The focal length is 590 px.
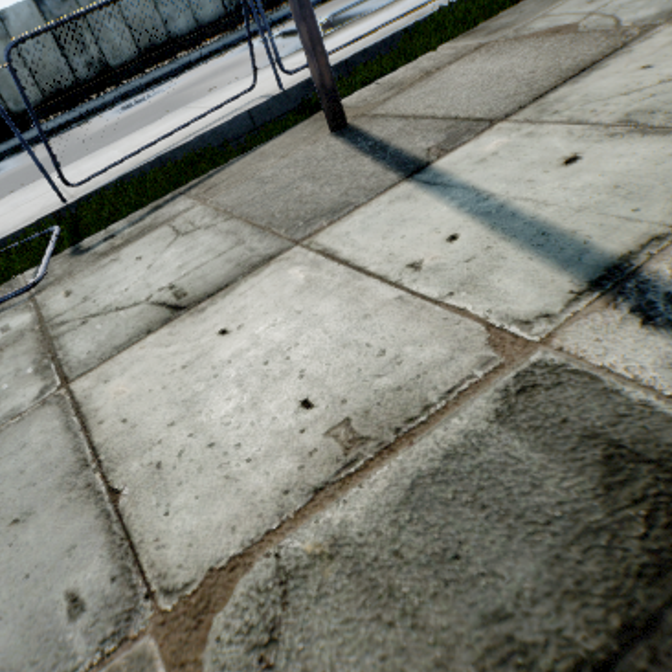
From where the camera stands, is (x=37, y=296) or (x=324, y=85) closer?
(x=37, y=296)

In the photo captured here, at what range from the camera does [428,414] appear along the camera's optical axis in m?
2.52

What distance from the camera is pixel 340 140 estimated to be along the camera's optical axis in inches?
234

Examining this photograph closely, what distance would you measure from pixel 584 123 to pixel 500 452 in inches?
121

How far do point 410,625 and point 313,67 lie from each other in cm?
545

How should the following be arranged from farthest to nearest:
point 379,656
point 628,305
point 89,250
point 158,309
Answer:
point 89,250
point 158,309
point 628,305
point 379,656

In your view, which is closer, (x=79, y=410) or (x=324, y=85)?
(x=79, y=410)

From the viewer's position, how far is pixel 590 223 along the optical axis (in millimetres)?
3317

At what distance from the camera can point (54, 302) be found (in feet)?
16.1

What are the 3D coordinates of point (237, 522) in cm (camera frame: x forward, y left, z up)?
(234, 40, -74)

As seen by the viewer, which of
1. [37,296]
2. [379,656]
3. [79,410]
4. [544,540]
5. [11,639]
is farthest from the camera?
[37,296]

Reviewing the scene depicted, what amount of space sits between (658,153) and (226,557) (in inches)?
131

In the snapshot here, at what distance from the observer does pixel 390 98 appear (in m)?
6.59

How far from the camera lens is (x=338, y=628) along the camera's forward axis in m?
1.89

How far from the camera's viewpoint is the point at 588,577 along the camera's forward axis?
182 cm

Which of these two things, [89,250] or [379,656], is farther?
[89,250]

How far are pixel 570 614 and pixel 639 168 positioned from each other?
2.79 metres

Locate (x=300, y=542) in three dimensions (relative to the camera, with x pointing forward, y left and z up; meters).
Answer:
(2.19, 0.15, -0.75)

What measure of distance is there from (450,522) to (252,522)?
760 mm

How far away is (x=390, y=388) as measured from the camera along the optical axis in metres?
2.72

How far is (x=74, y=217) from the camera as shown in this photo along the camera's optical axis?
6854 mm

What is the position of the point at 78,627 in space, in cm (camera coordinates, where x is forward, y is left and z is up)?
(215, 98, -110)

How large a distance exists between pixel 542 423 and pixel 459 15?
8262 mm
